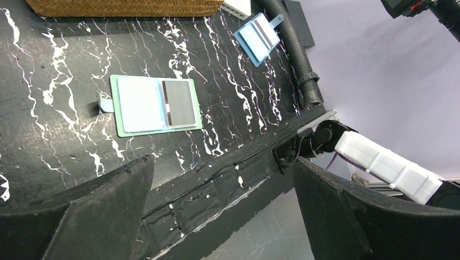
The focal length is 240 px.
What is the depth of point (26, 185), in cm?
29.4
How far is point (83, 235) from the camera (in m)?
0.08
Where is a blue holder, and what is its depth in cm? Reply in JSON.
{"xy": [256, 35], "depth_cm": 63.1}
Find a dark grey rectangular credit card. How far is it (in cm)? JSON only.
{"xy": [176, 89], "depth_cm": 44.3}
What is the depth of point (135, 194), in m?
0.12
